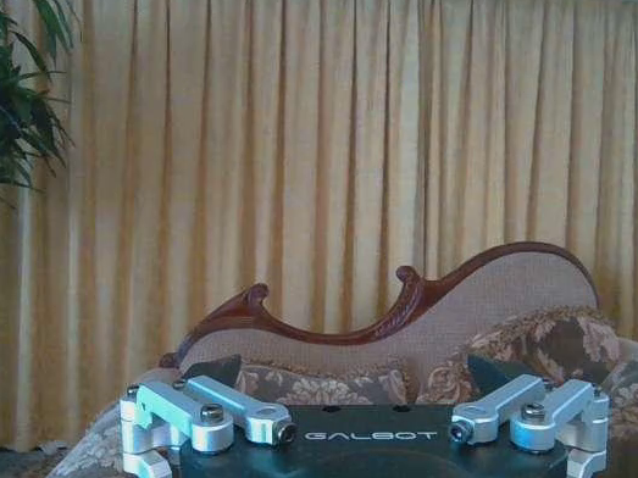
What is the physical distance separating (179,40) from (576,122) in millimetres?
2027

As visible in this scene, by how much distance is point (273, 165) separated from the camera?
90.53 inches

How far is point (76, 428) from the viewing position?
222.9cm

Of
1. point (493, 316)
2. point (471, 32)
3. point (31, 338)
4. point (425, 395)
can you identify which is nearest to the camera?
point (425, 395)

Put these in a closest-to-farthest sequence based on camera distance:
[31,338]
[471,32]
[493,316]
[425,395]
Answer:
[425,395]
[493,316]
[31,338]
[471,32]

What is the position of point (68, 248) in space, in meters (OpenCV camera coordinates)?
(-1.133, 0.042, 2.196)

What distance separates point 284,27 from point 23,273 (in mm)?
1644

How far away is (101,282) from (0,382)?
0.62m

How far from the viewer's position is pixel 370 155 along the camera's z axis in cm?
232.1

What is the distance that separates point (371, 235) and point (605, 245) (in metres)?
1.29

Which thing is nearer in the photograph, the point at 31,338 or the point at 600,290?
the point at 31,338

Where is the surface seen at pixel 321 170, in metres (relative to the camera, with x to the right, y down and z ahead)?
(0.013, -0.330, 2.322)

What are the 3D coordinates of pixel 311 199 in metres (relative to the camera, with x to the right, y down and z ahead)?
(-0.034, -0.189, 2.316)

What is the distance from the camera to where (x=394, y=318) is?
71.42 inches

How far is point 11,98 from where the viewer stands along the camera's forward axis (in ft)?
5.09

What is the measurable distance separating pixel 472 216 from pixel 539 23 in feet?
3.47

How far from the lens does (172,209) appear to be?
226.0 centimetres

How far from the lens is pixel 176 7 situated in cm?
224.9

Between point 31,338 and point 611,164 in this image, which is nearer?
point 31,338

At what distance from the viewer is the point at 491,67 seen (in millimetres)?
2442

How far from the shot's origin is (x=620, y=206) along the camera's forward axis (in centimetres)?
248.5

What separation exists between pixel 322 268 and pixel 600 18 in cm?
196.9

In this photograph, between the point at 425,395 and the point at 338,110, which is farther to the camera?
the point at 338,110
